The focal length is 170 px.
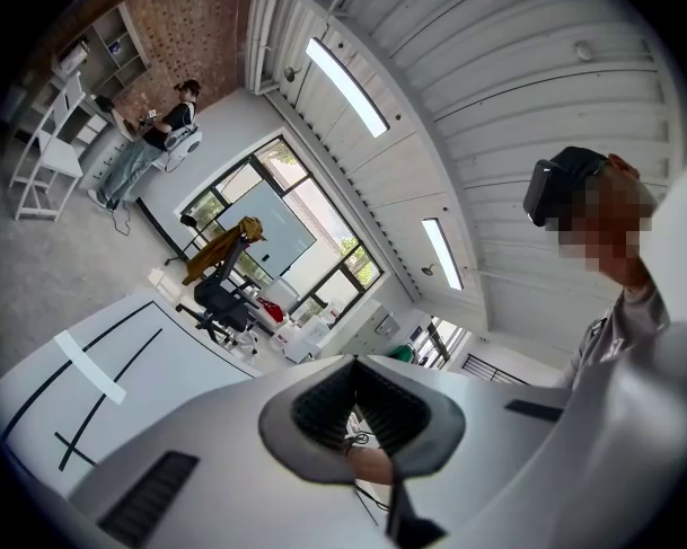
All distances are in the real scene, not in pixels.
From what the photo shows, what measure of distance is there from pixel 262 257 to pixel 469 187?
103.41 inches

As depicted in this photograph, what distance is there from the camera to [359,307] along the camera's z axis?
355.4cm

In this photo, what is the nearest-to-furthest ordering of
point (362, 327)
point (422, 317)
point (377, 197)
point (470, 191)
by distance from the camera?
point (470, 191) → point (377, 197) → point (362, 327) → point (422, 317)

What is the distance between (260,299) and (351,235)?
217.0cm

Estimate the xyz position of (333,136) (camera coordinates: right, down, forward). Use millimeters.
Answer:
(-169, -2071, 2151)

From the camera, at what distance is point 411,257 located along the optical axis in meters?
3.223

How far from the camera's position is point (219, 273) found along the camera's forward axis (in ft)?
4.078

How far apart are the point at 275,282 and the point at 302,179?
75.59 inches

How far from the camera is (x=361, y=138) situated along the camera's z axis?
184.1 centimetres

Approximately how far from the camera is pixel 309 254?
3171 millimetres

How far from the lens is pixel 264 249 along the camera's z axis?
2.243m

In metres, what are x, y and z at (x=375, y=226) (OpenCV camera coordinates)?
(0.612, -0.949, 3.210)

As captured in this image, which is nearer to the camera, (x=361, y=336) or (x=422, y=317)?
(x=361, y=336)

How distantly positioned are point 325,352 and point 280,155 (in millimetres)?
3783

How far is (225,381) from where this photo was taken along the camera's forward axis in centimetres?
37.4

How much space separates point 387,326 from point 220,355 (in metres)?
3.259

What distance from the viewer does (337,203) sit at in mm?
3089

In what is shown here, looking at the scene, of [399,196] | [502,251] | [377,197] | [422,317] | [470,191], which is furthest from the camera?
[422,317]

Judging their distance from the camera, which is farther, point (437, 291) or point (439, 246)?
point (437, 291)

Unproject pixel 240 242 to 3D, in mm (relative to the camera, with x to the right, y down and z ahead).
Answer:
(-852, -261, 1289)

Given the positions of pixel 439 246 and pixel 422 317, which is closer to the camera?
pixel 439 246

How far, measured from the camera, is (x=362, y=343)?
312.5cm

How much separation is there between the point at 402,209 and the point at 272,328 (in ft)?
7.990
